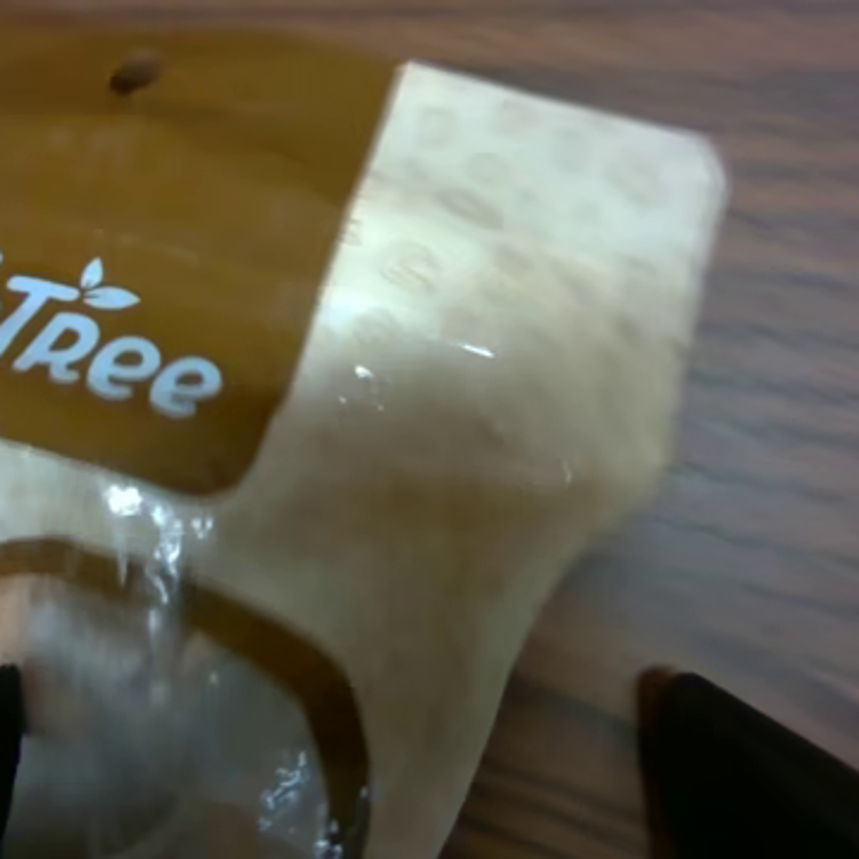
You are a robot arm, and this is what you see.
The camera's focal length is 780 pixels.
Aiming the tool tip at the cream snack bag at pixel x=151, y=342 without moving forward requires 2.6 cm to the left and 3.8 cm up.
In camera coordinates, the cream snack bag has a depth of 10.3 cm.
